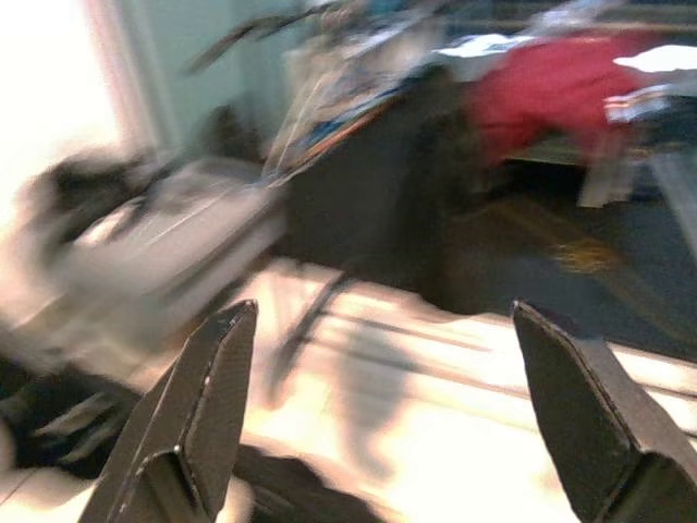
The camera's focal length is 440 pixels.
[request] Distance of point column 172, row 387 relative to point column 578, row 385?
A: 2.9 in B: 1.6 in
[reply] A
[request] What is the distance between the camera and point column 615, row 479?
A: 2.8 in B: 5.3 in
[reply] A
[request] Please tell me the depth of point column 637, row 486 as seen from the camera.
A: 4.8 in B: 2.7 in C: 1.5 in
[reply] B
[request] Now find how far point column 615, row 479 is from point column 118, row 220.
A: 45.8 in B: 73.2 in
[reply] A
